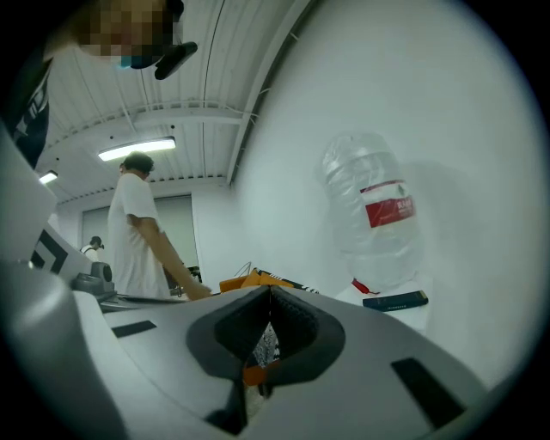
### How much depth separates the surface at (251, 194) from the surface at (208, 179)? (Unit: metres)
approx. 1.03 metres

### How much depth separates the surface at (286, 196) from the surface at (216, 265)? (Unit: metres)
approx. 1.50 metres

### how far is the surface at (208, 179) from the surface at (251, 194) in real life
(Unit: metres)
approx. 1.78 metres

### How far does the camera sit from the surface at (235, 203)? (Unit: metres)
approx. 3.06 metres

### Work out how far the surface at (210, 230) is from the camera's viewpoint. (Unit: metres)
approx. 2.79 metres

